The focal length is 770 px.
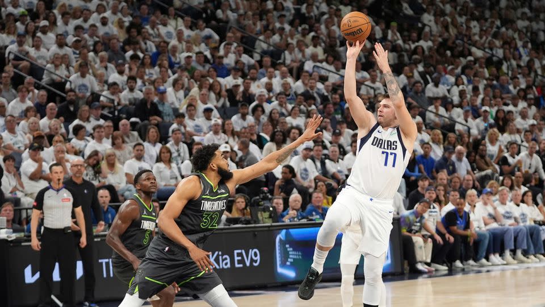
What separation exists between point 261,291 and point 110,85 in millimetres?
6063

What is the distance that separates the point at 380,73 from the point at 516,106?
13.5 ft

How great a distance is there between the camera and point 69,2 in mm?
17734

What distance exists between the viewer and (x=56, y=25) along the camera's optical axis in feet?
55.2

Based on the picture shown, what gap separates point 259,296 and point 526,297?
12.3 feet

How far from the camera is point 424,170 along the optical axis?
17.2 meters

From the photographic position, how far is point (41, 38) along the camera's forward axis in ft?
53.6

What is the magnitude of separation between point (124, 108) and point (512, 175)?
9686 mm

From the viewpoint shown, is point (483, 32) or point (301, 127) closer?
point (301, 127)

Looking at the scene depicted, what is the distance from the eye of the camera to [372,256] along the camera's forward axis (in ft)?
23.2

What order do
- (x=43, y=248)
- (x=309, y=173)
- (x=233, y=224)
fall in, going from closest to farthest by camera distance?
(x=43, y=248) < (x=233, y=224) < (x=309, y=173)

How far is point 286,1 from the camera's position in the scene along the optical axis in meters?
22.5

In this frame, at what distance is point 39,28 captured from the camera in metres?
16.4

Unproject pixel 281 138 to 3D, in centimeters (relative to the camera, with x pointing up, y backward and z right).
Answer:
(30, -1538, 19)

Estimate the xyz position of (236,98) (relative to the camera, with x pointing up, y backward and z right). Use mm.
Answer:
(1247, -17297, -812)

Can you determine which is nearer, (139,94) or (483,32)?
(139,94)

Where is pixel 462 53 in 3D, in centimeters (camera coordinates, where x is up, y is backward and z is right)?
(322, -2466, 612)

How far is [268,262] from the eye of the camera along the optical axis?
492 inches

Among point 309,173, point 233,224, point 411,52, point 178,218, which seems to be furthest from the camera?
point 411,52

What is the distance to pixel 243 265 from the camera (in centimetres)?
1223

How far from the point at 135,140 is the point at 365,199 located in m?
8.47

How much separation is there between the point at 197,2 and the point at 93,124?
24.0 feet

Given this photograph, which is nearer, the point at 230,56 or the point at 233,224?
the point at 233,224
